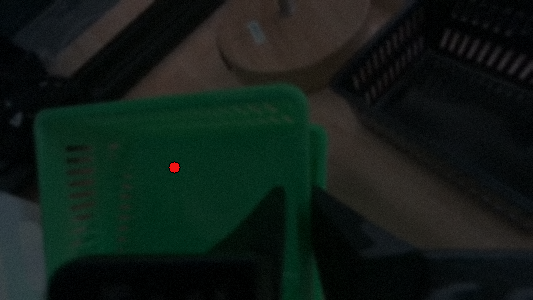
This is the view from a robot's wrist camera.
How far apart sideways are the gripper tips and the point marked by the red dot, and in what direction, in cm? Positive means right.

-6

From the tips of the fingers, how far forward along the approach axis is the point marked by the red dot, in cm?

4

